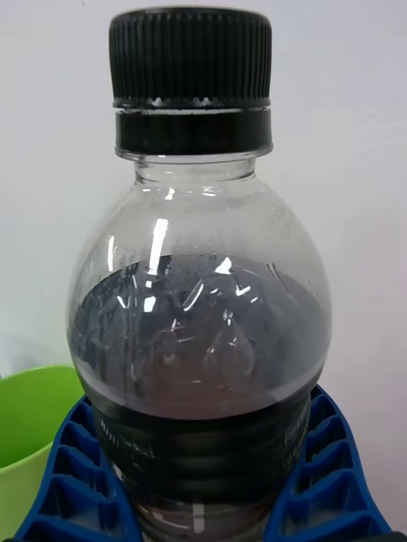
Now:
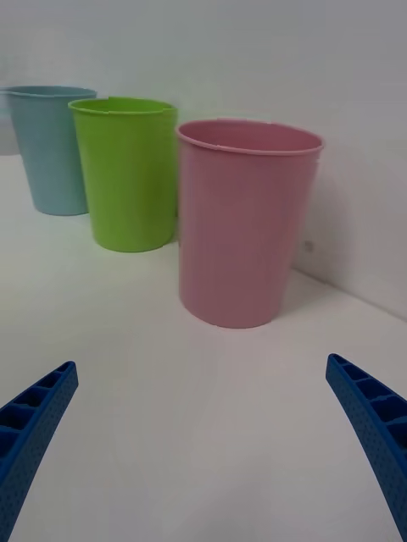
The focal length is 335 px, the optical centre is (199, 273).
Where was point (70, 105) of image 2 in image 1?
out of view
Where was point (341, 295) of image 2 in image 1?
out of view
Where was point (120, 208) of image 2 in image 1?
out of view
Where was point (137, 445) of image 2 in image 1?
out of view
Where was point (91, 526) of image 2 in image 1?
out of view
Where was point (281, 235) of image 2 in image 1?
out of view
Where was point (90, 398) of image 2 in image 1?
out of view
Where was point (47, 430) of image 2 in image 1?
on the gripper
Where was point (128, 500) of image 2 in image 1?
out of view
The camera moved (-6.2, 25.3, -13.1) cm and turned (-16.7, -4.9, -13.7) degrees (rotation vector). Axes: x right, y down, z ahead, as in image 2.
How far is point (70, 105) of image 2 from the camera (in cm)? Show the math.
In image 1: out of view, so can't triangulate
Depth ~ 47.0 cm
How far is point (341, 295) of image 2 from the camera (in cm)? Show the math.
In image 1: out of view, so can't triangulate
Depth ~ 49.1 cm
